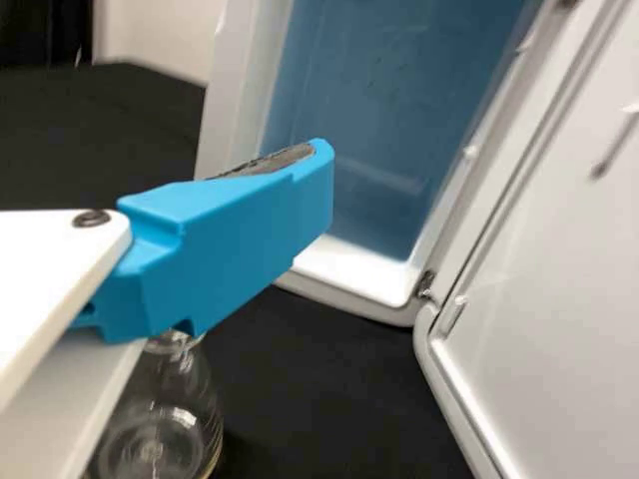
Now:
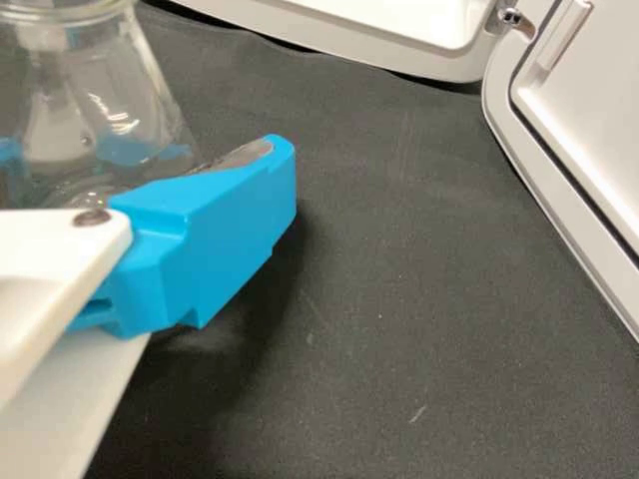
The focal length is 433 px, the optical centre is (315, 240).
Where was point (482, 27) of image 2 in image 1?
[412, 296]
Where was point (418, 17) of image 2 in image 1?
[376, 282]
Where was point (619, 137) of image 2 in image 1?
[482, 383]
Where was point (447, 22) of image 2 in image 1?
[394, 286]
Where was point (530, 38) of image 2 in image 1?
[436, 311]
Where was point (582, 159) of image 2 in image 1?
[465, 393]
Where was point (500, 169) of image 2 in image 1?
[423, 391]
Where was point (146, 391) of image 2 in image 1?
out of view
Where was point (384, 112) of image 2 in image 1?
[350, 342]
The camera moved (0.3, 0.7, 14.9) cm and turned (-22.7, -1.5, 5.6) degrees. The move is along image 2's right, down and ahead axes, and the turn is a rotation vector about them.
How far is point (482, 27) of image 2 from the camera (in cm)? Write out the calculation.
Match in image 1: (412, 296)
Lens distortion: small
Without the rotation = (412, 296) rotated by (22.7, 1.5, -5.6) degrees = (424, 110)
Disparity in y = 110 - 27 = 83 px
Pixels from centre = 110 - 240 = -130 px
Depth = (focal length × move down - pixels from centre × move ahead) / disparity = (433 × 0.7 - (-130) × 14.9) / 83 = (303.1 - (-1937)) / 83 = 2240.1 / 83 = 27.0 cm
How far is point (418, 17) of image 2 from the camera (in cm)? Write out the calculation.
Match in image 1: (376, 282)
Lens distortion: small
Without the rotation = (376, 282) rotated by (22.7, 1.5, -5.6) degrees = (386, 99)
Disparity in y = 99 - 17 = 82 px
Pixels from centre = 99 - 240 = -141 px
Depth = (focal length × move down - pixels from centre × move ahead) / disparity = (433 × 0.7 - (-141) × 14.9) / 82 = (303.1 - (-2100.9)) / 82 = 2404 / 82 = 29.3 cm
